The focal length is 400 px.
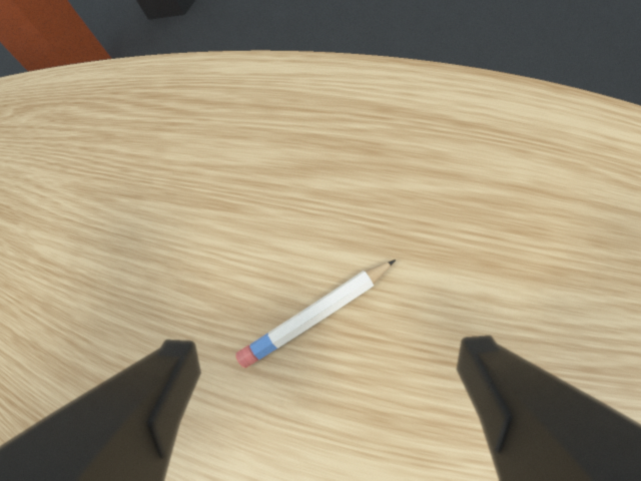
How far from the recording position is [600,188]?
195mm

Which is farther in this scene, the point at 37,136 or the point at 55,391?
the point at 37,136

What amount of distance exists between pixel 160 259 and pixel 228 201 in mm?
55

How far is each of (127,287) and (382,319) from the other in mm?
157

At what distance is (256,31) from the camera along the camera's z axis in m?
1.62

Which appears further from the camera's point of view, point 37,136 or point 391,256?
point 37,136

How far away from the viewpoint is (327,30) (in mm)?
1531

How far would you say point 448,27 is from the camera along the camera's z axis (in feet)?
4.66

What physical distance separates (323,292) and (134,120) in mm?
210

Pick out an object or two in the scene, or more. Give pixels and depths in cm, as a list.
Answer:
- pencil (310, 315): 19.5 cm

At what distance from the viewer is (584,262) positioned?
0.600 ft

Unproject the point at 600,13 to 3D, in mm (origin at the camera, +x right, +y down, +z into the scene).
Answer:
(1273, -1051, 1328)

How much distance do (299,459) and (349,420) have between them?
32 millimetres

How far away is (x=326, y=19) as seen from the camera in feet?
5.13

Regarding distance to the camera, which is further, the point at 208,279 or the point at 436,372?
the point at 208,279

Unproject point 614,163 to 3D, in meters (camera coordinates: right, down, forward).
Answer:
(0.180, -0.047, 0.198)

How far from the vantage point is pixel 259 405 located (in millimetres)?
191

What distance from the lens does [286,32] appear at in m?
1.57
